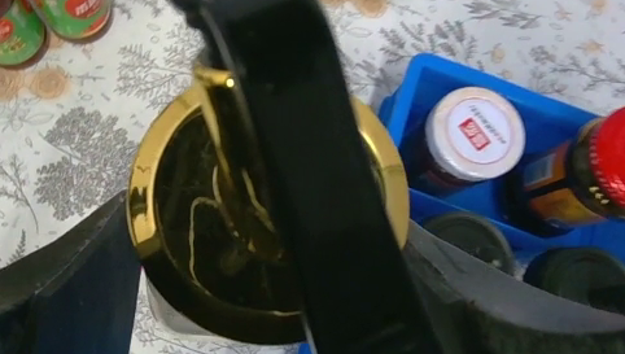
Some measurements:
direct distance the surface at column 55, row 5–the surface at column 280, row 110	36.7 centimetres
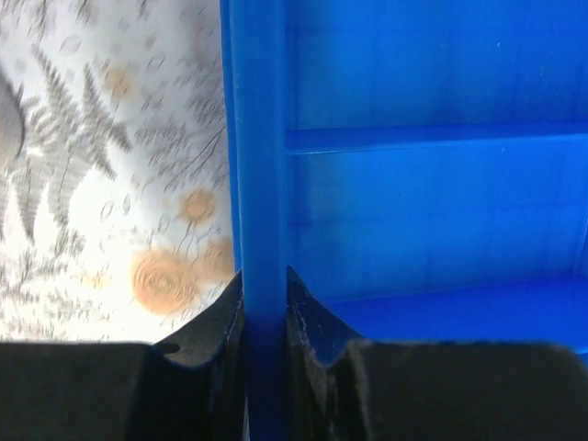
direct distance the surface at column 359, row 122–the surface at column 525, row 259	11.7 centimetres
